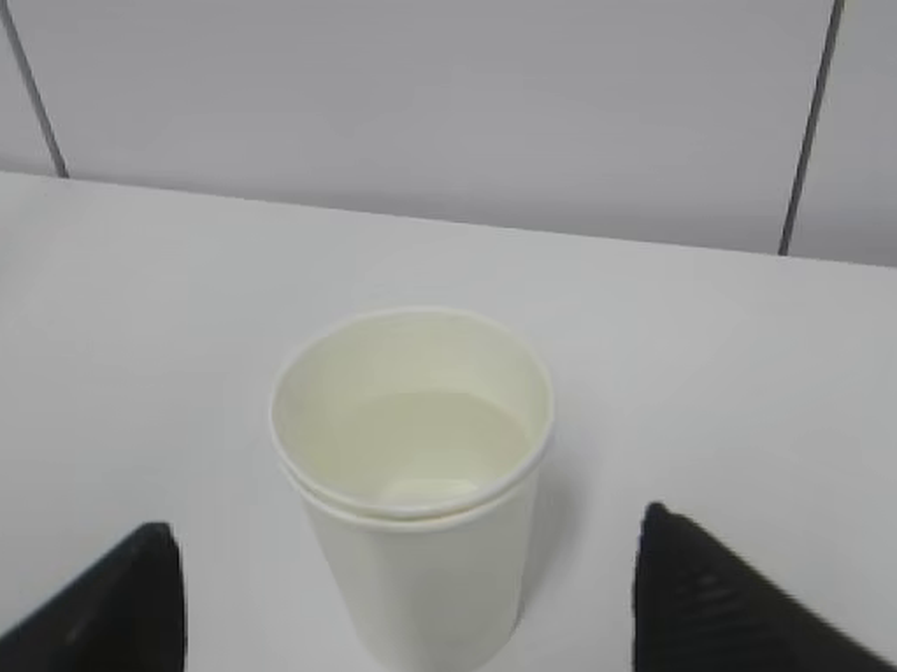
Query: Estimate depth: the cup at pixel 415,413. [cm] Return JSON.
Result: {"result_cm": 26.1}
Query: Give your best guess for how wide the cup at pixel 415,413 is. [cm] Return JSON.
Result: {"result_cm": 6.3}
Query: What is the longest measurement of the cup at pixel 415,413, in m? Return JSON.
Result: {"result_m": 0.104}
